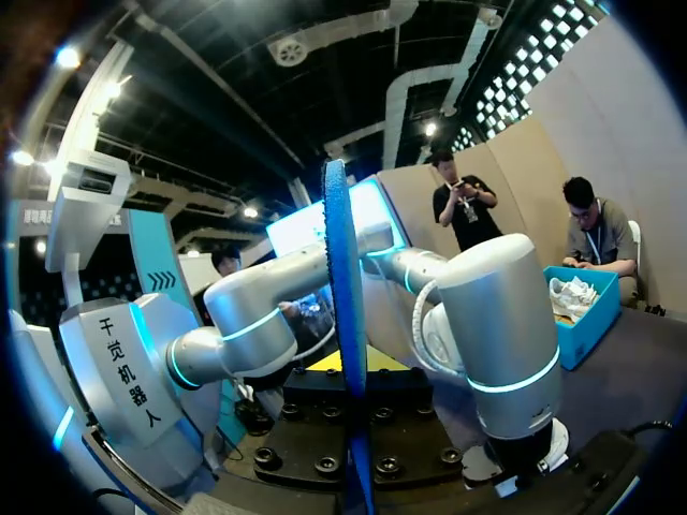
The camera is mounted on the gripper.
Operator: Who's farther from the camera here, the point at (179, 277) or the point at (423, 74)?
Robot: The point at (423, 74).
Operator: The point at (200, 231): how much farther than the point at (221, 111), in feet? Round it.
Robot: 7 ft farther.
Operator: Quick check: how far is the point at (179, 277) from the point at (180, 303), in feet? Round it.
Robot: Approximately 1 ft.
Operator: From the camera's viewpoint, is the point at (269, 194) closer in than the point at (258, 175)? Yes or no?
Robot: no
Operator: Let me check the distance from the point at (221, 111) to the point at (423, 74). [feet] Round it.
Robot: Roughly 12 ft.
Operator: Measure how far the point at (200, 231) and the point at (258, 175) are from each other. [feet] Round it.
Robot: I'd say 7 ft.
